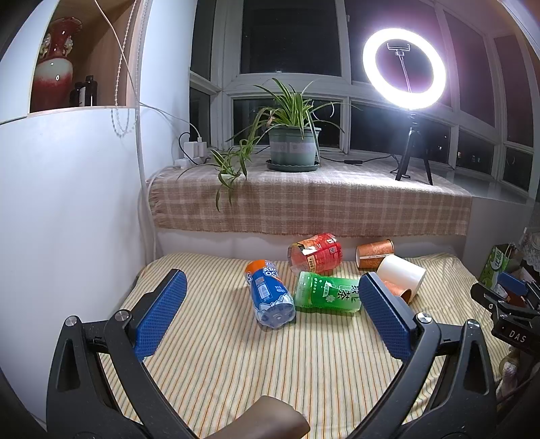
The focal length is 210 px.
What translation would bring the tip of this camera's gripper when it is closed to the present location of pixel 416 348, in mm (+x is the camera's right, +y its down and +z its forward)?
(52, 12, -83)

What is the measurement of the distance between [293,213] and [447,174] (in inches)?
53.15

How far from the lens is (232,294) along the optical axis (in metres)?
0.380

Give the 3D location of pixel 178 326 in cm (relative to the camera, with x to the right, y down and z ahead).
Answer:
(-15.7, 18.9, 29.2)

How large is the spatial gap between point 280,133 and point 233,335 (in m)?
0.452

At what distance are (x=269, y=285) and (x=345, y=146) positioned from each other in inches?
39.38

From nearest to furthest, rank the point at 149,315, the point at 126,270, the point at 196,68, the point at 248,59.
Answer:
the point at 149,315 < the point at 126,270 < the point at 196,68 < the point at 248,59

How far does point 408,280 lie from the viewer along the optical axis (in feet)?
1.024

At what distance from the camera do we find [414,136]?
441 millimetres

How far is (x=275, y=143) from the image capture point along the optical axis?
1.690ft

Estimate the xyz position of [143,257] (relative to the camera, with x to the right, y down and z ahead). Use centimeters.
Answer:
(-33.7, 11.3, 47.0)

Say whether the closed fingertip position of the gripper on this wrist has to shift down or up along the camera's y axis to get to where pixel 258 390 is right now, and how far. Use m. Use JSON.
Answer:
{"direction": "down", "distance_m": 0.195}

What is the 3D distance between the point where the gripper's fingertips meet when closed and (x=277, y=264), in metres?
0.355

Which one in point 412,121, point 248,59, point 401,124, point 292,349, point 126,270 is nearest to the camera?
point 292,349

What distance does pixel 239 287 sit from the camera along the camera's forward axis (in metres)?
0.398

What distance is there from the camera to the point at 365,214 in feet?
1.463

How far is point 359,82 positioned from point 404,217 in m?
0.898

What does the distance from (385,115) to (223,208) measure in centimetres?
110.8

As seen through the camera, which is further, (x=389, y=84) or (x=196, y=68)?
(x=196, y=68)

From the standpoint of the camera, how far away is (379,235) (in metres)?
0.462

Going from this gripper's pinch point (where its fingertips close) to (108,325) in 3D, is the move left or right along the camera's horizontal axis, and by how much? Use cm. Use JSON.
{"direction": "left", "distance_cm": 6.4}

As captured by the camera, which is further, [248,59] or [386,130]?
[386,130]

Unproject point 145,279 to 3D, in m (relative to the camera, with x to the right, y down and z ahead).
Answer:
(-0.285, 0.147, 0.398)

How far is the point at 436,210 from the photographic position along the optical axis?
42.4 cm

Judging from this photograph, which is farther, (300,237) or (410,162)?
(410,162)

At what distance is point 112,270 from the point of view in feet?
1.135

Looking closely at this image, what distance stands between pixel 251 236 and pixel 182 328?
269 mm
